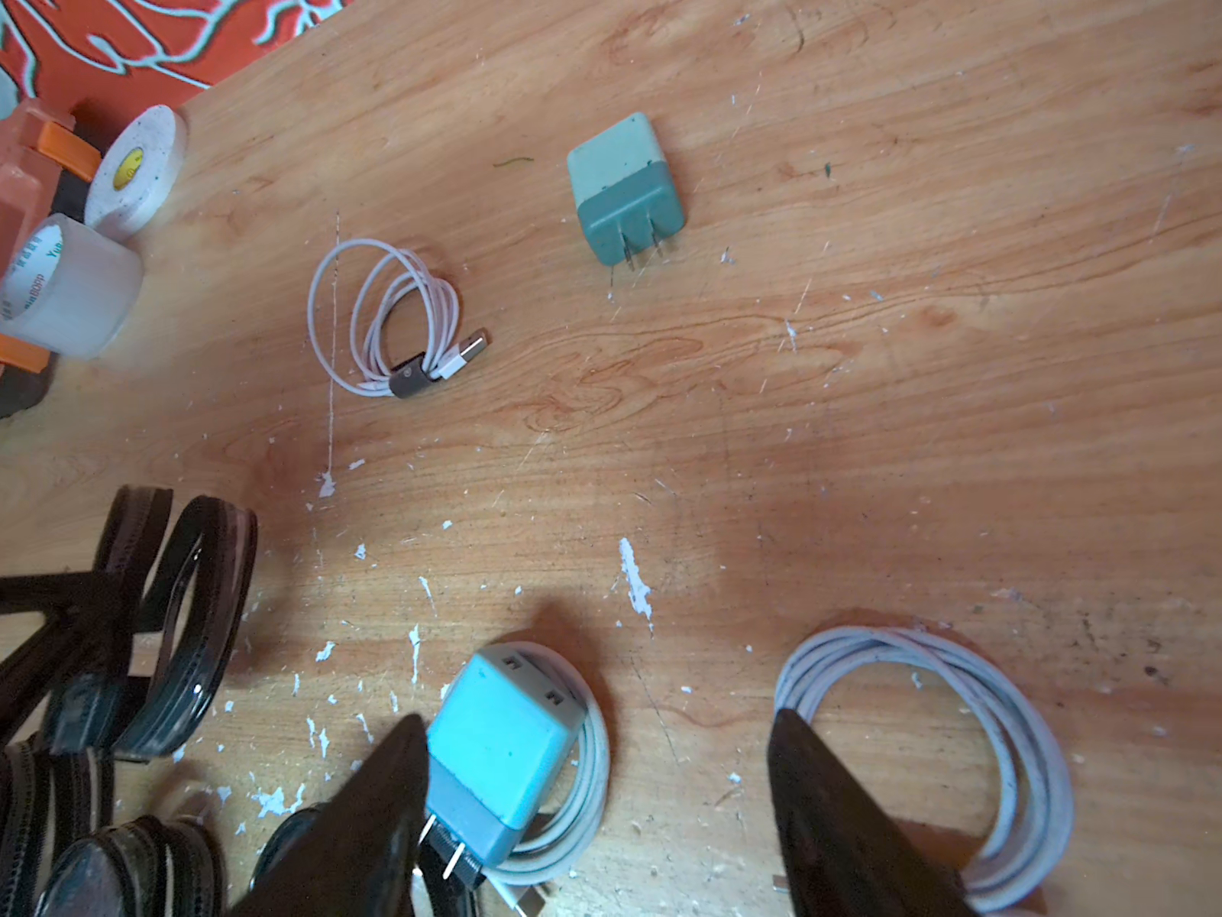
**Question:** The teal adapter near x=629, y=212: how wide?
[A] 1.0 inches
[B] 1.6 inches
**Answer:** B

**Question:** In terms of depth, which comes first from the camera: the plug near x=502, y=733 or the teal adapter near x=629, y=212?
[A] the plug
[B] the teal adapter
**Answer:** A

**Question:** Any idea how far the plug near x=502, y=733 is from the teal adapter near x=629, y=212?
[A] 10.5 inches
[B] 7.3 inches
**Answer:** B

